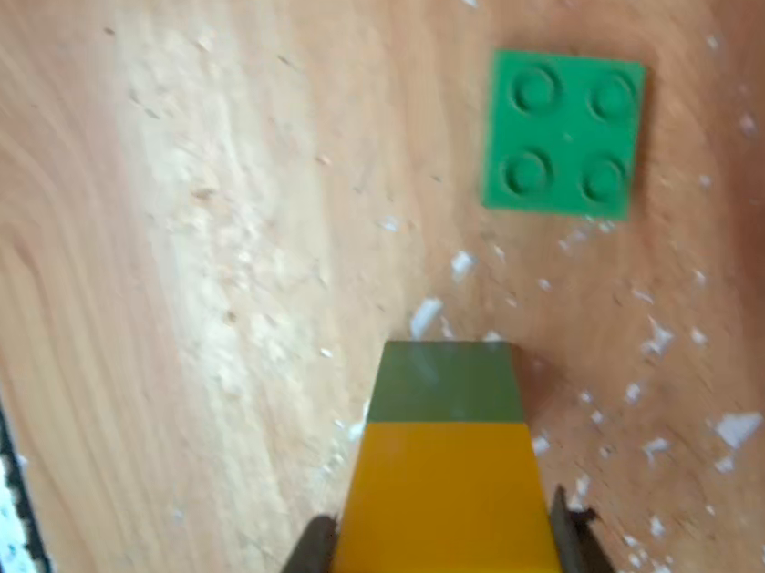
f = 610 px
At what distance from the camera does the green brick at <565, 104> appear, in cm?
About 12.7 centimeters from the camera.
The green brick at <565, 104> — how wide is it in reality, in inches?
My estimate is 1.2 inches.
